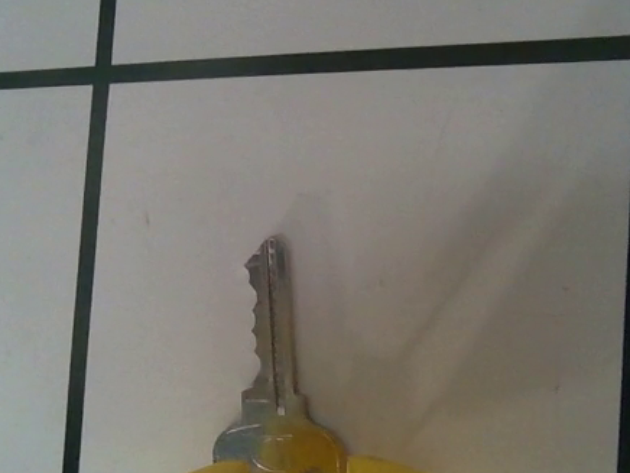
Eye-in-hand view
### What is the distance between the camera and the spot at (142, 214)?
4.4 inches

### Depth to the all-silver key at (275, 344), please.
4.0 inches

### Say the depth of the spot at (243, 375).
4.1 inches

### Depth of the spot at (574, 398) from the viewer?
3.6 inches

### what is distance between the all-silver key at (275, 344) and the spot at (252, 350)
0.2 inches

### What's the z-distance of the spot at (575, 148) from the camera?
3.7 inches

